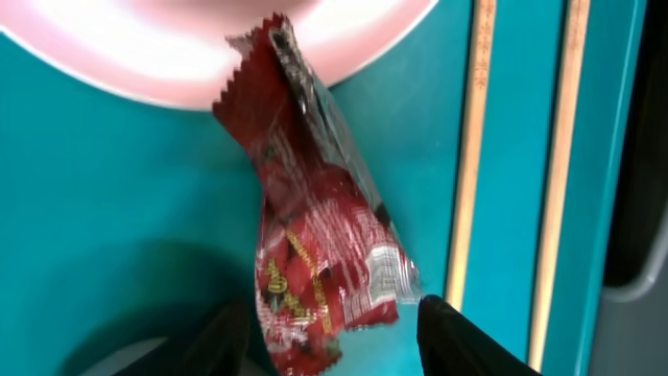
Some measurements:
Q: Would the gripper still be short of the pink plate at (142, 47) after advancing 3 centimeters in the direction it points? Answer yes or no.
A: Yes.
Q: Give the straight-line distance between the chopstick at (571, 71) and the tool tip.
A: Approximately 13.3 centimeters.
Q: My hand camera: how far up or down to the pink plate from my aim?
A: 6.5 centimeters up.
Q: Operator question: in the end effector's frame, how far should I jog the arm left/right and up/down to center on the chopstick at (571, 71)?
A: 9.6 centimeters right and 5.5 centimeters up.
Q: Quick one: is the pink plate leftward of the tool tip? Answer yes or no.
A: Yes.
